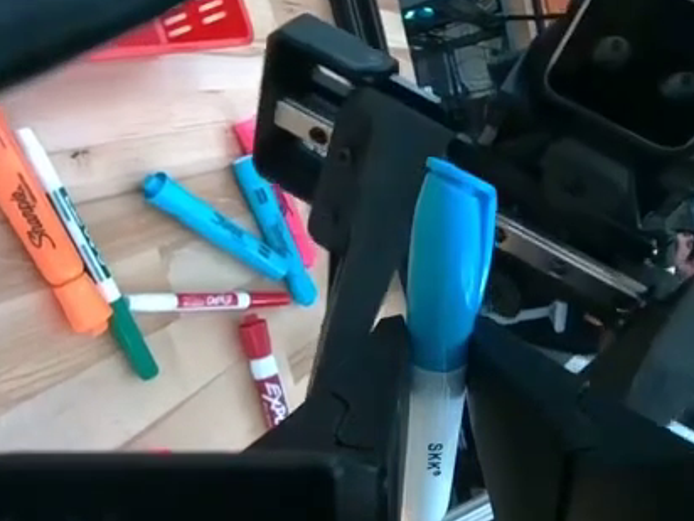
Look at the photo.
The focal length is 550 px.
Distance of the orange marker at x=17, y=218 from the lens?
24.7 centimetres
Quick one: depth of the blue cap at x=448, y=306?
9.1 centimetres
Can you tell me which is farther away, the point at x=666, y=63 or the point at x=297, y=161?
the point at x=297, y=161
